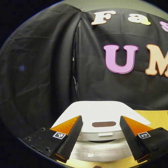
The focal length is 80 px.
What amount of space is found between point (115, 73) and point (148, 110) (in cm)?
55.9

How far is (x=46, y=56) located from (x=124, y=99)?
74.1cm

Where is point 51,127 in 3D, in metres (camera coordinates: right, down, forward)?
(-0.295, 0.384, 0.473)

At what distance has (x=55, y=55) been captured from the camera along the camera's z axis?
0.510 meters

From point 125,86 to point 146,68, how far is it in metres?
0.254

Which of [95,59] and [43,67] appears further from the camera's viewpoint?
[95,59]

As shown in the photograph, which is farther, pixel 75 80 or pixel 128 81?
pixel 75 80

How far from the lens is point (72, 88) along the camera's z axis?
2.358 feet

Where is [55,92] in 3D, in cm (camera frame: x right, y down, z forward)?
(-23.6, 7.1, 57.6)

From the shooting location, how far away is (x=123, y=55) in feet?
1.647

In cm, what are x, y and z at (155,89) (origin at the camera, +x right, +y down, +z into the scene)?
(58.6, 4.7, 40.4)

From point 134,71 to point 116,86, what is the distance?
0.715 ft

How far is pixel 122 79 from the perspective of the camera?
1.809 ft

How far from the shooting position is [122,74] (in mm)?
542

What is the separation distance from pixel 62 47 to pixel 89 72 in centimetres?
35.4

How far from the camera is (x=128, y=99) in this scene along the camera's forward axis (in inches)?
22.51

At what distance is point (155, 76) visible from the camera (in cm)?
38.4

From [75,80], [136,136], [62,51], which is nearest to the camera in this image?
[136,136]

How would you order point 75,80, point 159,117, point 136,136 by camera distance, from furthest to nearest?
1. point 75,80
2. point 159,117
3. point 136,136

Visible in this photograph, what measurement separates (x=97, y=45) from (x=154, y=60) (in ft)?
1.679

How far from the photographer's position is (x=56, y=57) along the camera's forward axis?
1.734ft

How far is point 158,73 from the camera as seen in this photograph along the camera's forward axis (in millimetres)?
358

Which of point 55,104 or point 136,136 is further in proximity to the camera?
point 55,104
